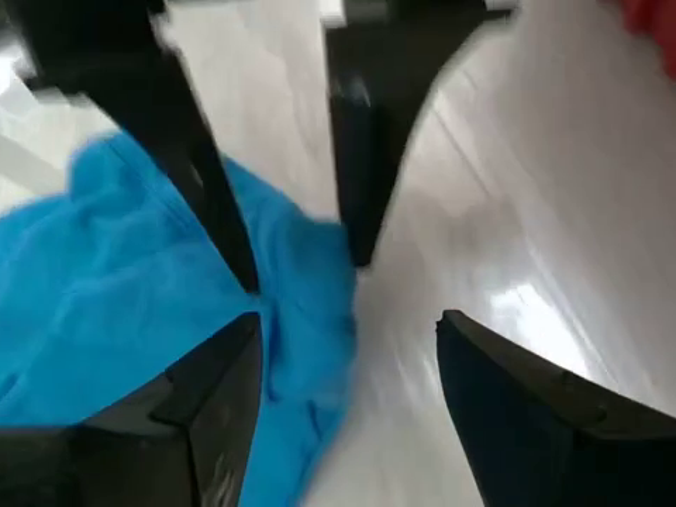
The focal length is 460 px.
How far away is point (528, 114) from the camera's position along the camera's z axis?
242mm

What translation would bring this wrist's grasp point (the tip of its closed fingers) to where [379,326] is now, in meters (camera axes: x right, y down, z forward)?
(0.018, 0.017, 0.117)

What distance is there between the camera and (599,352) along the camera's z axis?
7.87 inches

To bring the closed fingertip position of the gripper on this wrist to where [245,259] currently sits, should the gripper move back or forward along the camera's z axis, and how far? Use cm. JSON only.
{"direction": "forward", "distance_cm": 2.7}

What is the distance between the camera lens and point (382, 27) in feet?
0.368

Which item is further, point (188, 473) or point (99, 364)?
point (99, 364)

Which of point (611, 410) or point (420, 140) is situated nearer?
point (611, 410)

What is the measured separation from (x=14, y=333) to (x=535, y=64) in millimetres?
325

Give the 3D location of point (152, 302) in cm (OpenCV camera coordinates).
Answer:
(-9.5, 2.5, 22.6)

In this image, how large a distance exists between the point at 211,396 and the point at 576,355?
0.183 metres

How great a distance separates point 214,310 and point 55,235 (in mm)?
114

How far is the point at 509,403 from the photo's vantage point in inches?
2.98

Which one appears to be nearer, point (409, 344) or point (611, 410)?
point (611, 410)

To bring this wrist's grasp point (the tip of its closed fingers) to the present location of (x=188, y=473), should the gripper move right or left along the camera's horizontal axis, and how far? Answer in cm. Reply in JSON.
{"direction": "left", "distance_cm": 2.2}

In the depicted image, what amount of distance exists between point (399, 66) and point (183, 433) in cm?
9.4

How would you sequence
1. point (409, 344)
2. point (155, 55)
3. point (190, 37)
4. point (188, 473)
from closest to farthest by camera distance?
point (188, 473) → point (155, 55) → point (409, 344) → point (190, 37)

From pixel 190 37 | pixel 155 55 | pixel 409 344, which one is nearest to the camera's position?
pixel 155 55

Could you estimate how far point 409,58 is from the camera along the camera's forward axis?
0.109 meters

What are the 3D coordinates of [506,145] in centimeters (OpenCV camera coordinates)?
(8.6, -5.5, 24.0)

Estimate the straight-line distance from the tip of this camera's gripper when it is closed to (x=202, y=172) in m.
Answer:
0.053

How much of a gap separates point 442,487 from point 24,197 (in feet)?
1.090

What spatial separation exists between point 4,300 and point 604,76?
0.345 meters

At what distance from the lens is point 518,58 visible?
25.4cm

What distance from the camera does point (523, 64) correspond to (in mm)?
252

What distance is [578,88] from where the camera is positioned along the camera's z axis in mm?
240

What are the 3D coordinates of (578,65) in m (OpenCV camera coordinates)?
(0.123, -0.097, 0.243)

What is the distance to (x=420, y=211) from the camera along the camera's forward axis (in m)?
0.240
